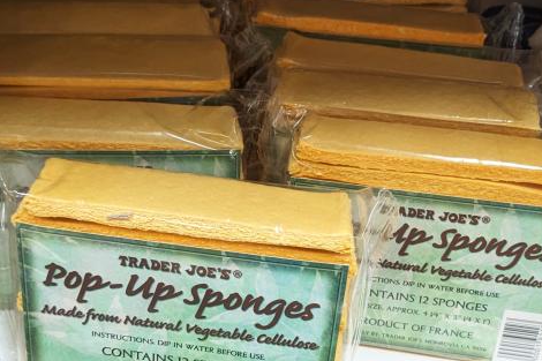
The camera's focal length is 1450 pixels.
<question>Need depth of the yellow cellulose sheet at (192,208) from the camera.</question>
<answer>18.7 inches</answer>
<question>camera to the spot at (51,257) distance pls</question>
<answer>18.8 inches</answer>
<question>Depth reading at the spot at (17,72)?</question>
<answer>21.3 inches</answer>
<question>depth from camera for the spot at (185,356)</question>
<answer>19.5 inches</answer>
<question>How much distance separates the camera from the spot at (203,196)?</question>
<answer>19.0 inches</answer>
<question>Tell me the distance between the yellow cellulose sheet at (192,208) and the spot at (185,356).</question>
<answer>2.1 inches</answer>
